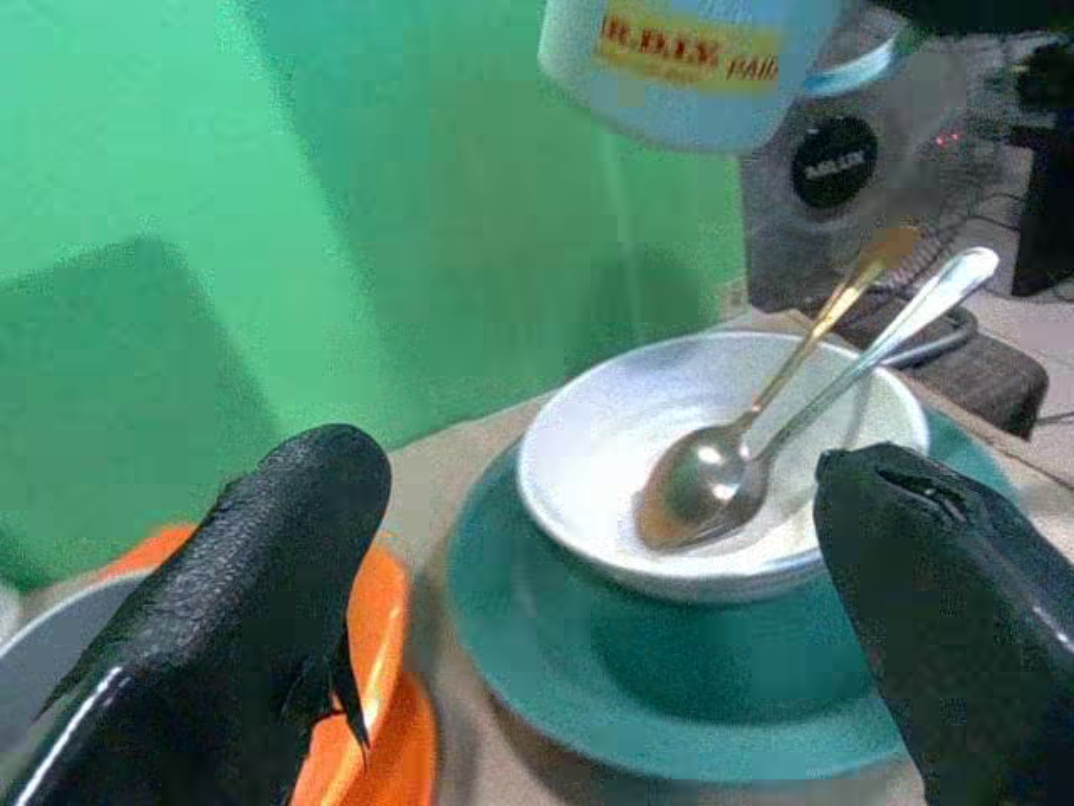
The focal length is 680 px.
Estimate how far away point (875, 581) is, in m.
0.084
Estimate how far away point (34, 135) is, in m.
0.319
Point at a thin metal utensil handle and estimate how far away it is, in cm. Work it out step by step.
Location: (970, 267)
Edges: (773, 435), (991, 250)
Apparent span = sqrt((991 - 773)^2 + (435 - 250)^2) = 286 px
Actual span: about 11.2 cm
Depth = focal length * actual span / apparent span = 680 * 11.2 / 286 = 26.6 cm
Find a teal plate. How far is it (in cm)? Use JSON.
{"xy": [576, 650], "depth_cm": 26.5}
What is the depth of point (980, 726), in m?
0.064
